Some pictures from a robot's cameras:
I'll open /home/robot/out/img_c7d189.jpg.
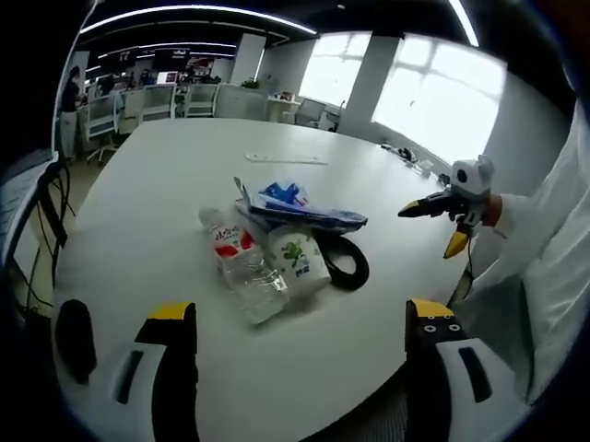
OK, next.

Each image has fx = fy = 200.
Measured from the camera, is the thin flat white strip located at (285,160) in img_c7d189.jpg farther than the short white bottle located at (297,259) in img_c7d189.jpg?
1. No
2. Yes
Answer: 2. Yes
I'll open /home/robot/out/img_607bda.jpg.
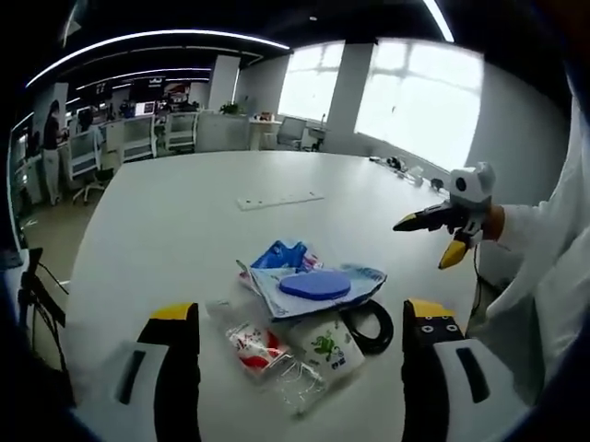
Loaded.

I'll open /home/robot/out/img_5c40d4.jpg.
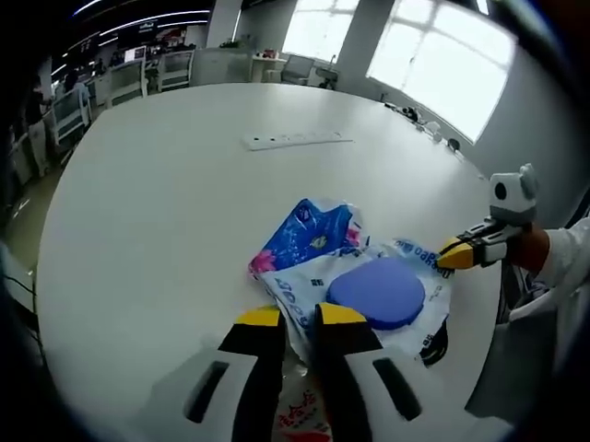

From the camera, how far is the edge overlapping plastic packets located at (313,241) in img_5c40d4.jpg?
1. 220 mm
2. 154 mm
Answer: 1. 220 mm
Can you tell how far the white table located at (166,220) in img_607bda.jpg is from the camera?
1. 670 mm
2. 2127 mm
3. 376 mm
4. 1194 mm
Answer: 3. 376 mm
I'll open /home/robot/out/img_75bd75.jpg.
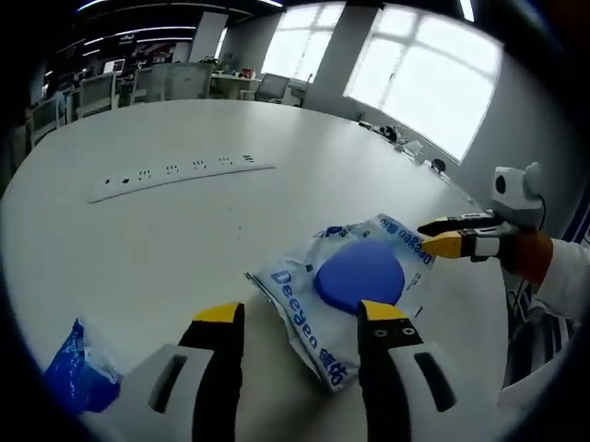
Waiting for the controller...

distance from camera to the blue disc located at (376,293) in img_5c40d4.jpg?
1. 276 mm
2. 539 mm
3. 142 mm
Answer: 3. 142 mm
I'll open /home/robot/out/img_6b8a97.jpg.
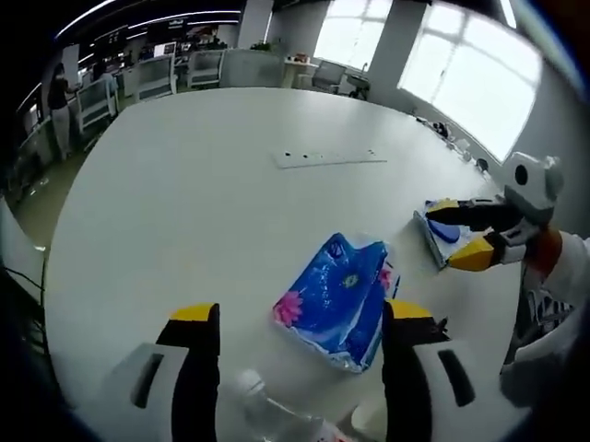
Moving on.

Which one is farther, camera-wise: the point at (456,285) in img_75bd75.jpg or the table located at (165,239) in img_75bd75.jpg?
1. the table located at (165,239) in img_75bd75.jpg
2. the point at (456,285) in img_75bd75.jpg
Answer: 2. the point at (456,285) in img_75bd75.jpg
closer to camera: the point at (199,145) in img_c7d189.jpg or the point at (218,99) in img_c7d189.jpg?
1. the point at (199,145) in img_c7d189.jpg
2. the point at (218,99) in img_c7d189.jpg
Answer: 1. the point at (199,145) in img_c7d189.jpg
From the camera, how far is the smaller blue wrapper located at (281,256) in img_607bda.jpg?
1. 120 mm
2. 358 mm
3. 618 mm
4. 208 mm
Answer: 2. 358 mm
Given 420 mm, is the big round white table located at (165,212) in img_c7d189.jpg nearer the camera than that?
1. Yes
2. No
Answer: 1. Yes
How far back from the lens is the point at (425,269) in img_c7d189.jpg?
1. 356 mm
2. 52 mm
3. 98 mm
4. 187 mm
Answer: 1. 356 mm
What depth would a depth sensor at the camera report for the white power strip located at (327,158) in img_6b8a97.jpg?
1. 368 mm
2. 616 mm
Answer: 1. 368 mm
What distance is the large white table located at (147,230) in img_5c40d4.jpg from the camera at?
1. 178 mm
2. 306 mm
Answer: 1. 178 mm
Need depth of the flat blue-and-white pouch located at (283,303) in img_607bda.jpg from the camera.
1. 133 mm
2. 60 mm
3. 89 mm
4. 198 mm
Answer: 4. 198 mm
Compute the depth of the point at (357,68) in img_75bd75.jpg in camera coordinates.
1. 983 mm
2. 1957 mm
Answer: 2. 1957 mm
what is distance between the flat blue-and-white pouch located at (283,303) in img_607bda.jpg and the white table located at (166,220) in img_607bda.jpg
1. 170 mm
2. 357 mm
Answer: 2. 357 mm
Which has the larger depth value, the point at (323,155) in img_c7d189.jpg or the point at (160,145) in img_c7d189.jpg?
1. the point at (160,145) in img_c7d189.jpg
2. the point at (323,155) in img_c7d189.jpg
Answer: 2. the point at (323,155) in img_c7d189.jpg
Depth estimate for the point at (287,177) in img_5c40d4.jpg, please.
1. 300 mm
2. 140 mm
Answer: 1. 300 mm
